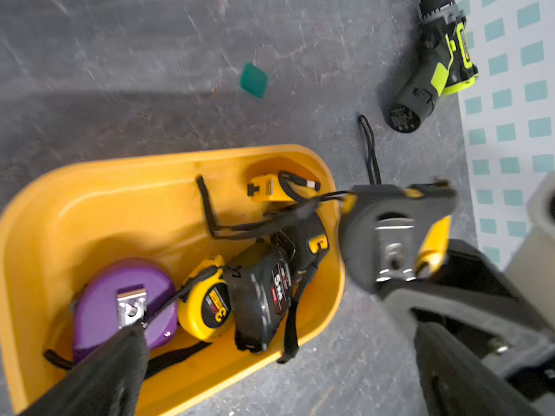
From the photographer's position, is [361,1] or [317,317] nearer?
[317,317]

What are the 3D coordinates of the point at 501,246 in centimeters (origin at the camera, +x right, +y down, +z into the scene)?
(46.4, 7.3, 59.2)

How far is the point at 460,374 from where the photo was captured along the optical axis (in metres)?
0.072

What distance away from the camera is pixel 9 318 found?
15.1cm

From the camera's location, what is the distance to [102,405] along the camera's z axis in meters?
0.086

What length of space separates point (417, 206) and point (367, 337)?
0.303 meters

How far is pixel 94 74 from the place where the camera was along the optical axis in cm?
21.5

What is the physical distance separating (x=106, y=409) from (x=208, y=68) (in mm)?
256

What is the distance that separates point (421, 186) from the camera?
15.9 centimetres

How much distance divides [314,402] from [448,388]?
32.2 cm

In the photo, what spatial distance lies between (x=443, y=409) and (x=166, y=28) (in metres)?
0.299

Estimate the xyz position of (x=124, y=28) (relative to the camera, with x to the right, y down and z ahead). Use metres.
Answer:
(-0.129, -0.142, 0.225)

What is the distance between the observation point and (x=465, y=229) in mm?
556

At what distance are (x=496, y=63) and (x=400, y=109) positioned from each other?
1.055ft

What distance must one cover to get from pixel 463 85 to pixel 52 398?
1.853 feet

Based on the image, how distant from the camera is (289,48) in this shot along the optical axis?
1.027 ft

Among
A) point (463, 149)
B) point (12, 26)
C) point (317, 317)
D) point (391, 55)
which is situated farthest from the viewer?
point (463, 149)

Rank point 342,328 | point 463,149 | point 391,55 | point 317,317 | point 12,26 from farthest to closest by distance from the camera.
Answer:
point 463,149, point 391,55, point 342,328, point 317,317, point 12,26

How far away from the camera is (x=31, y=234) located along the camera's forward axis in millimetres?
180

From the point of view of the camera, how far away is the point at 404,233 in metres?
0.154

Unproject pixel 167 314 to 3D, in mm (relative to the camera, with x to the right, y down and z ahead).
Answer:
(-87, 77, 225)

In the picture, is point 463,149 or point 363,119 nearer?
point 363,119

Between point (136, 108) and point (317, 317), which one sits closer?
point (136, 108)
